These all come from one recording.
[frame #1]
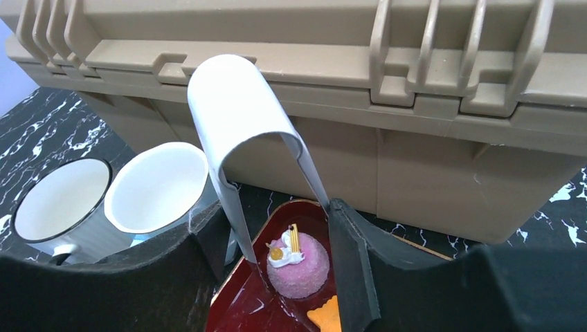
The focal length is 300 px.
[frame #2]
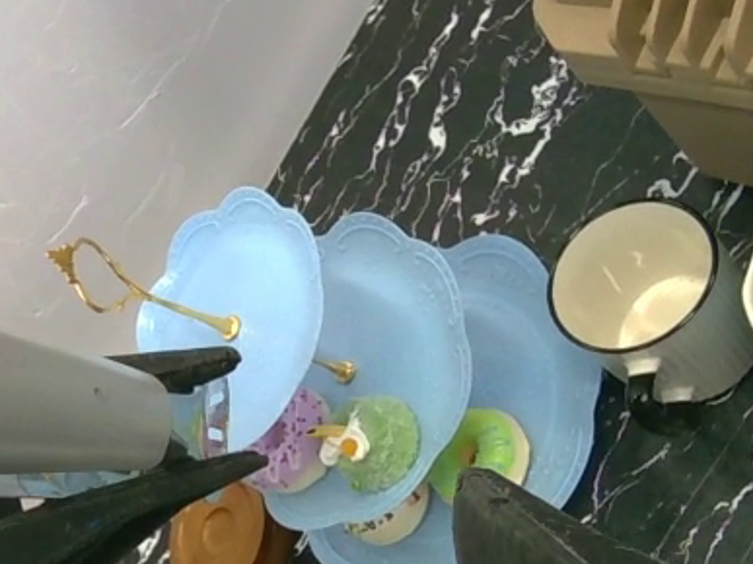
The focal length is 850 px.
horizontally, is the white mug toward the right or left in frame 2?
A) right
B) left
A
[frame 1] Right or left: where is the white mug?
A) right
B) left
B
